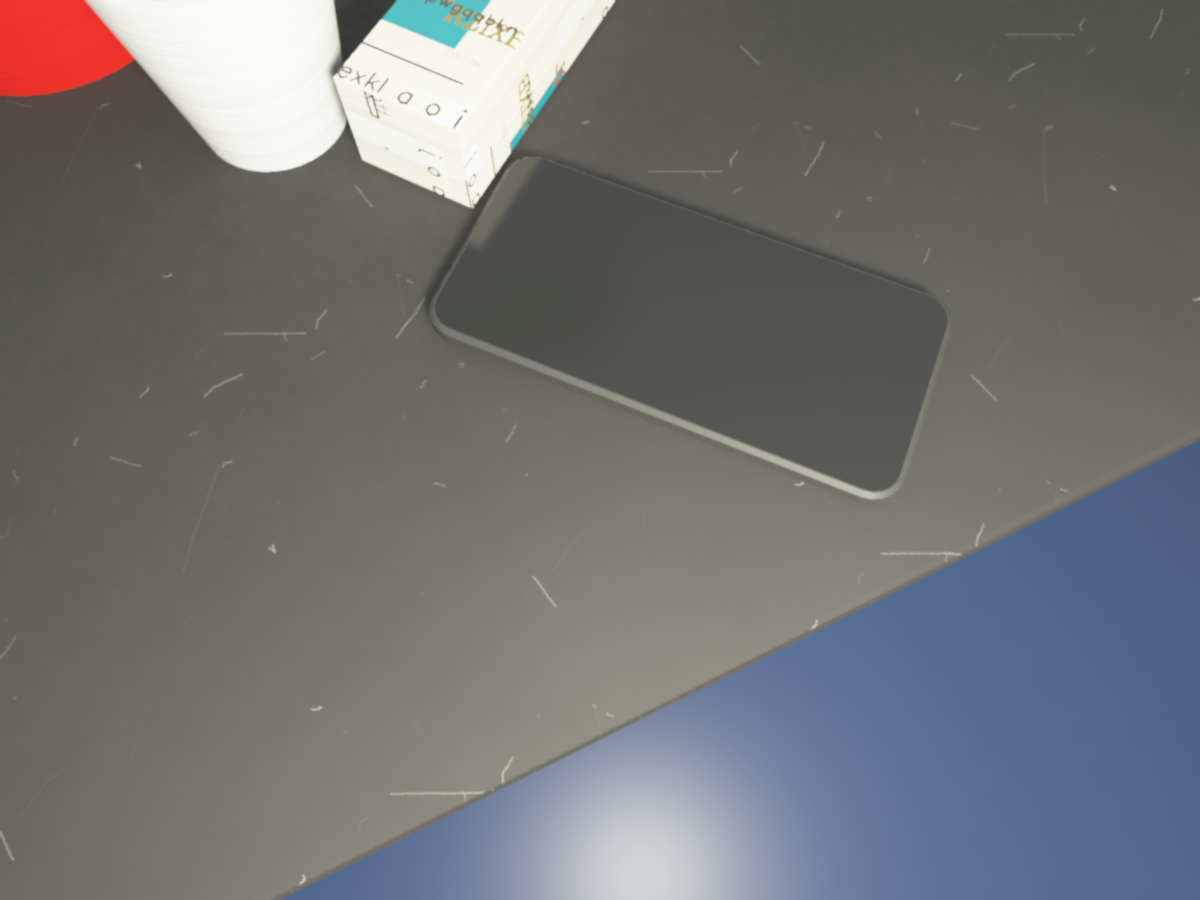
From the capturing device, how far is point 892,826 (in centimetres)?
91.8

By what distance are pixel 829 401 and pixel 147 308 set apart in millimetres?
226

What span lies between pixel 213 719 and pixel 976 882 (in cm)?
90.1

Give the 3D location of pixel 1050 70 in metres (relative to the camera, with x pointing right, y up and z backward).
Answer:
(0.173, 0.146, -0.335)

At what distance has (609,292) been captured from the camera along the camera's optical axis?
28.7 centimetres

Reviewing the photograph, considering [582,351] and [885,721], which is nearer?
[582,351]

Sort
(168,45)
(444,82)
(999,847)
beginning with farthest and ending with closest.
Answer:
(999,847) → (444,82) → (168,45)

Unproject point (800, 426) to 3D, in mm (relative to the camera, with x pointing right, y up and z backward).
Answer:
(62, 7, -270)

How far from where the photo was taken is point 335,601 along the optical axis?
25.6 cm

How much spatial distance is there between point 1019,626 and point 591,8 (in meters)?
0.90

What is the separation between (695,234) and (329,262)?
12.5 cm

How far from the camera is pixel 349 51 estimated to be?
13.18 inches

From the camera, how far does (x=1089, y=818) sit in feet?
3.03

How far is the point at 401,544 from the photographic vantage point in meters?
0.26

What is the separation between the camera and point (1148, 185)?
31.6 cm

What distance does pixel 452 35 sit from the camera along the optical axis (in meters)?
0.28

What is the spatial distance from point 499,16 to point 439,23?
0.065 ft

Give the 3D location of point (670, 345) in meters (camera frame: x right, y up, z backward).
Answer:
(0.023, 0.033, -0.280)

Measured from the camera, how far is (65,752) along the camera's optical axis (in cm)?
24.0

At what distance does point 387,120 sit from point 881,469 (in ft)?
0.63

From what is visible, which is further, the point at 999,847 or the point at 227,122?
the point at 999,847

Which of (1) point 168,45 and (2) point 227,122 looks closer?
(1) point 168,45

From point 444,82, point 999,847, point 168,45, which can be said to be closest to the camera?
point 168,45
